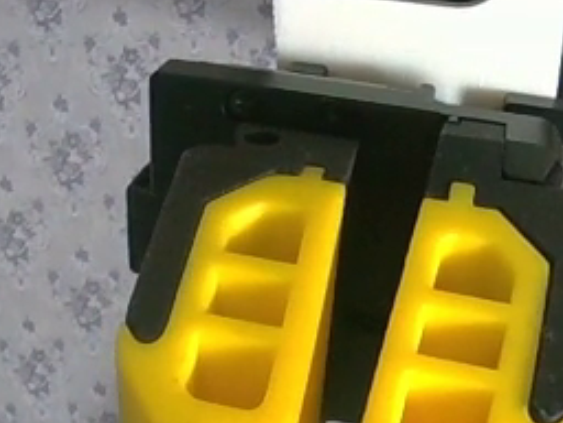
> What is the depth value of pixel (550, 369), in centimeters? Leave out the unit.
10.8
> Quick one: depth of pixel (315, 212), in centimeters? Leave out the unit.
12.7
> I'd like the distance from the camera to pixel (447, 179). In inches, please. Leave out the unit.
5.2
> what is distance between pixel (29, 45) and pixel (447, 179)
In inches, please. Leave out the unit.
25.4
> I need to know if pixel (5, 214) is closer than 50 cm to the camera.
No
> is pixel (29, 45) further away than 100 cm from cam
No
